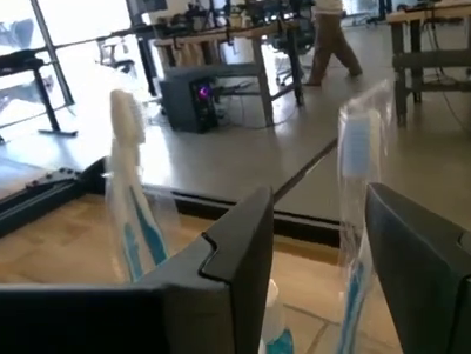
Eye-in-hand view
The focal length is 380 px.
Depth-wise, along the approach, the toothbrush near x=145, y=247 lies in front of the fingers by 8.2 centimeters.
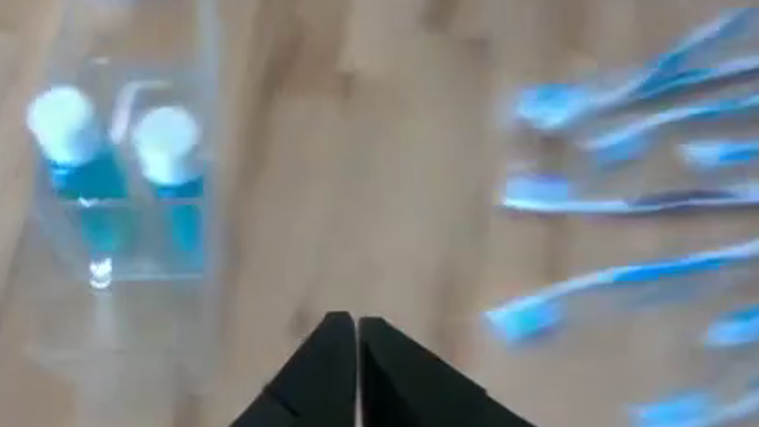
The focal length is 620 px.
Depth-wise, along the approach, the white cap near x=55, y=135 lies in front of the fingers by 13.6 centimeters.
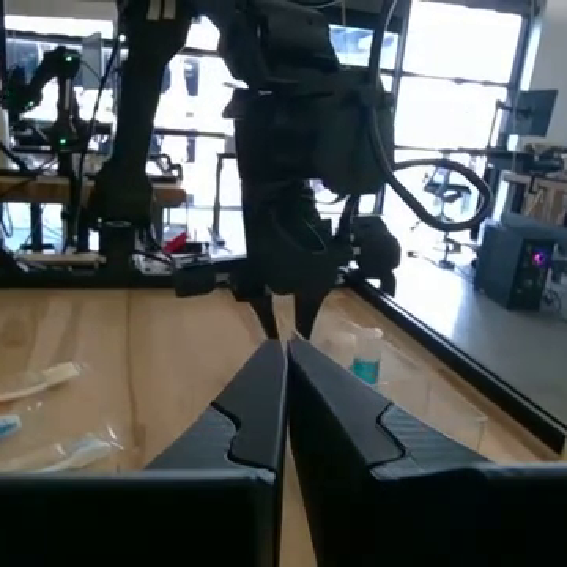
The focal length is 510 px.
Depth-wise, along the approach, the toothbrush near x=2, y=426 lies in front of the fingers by 23.4 centimeters.
